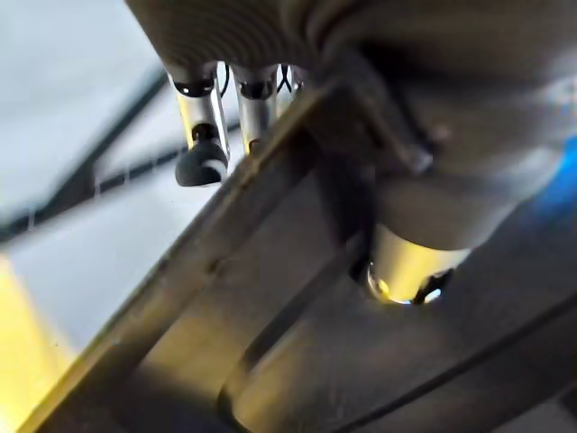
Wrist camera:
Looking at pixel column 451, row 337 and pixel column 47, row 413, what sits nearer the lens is pixel column 47, row 413.
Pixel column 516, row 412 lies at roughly 6.0 inches from the camera.
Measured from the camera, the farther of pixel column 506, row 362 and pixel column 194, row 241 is pixel column 506, row 362.
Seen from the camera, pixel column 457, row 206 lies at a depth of 2.5 inches.
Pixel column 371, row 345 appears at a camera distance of 4.3 inches.
